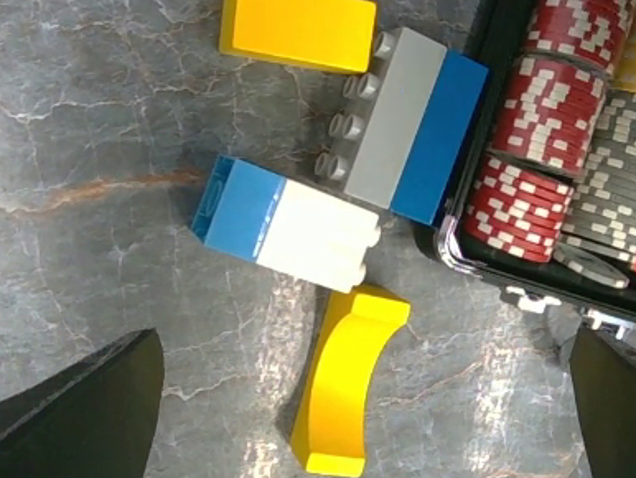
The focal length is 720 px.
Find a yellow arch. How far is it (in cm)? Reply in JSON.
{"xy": [366, 313], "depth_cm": 28.0}
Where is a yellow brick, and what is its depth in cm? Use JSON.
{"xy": [294, 25], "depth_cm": 24.5}
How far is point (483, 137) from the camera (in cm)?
27.1
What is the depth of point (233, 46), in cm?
24.1
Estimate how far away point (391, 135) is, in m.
0.261
